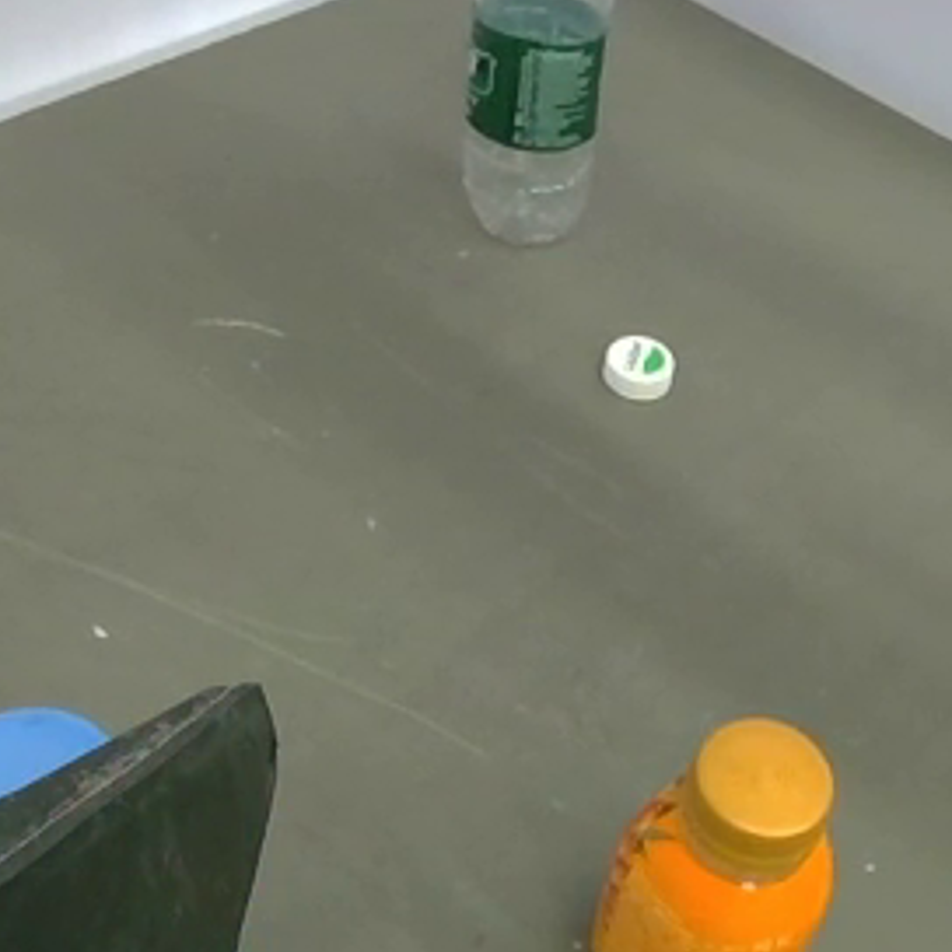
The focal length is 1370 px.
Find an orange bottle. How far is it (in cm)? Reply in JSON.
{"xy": [708, 894], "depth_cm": 37.6}
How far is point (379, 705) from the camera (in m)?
0.505
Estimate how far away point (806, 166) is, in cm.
79.7
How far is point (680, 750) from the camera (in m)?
0.514
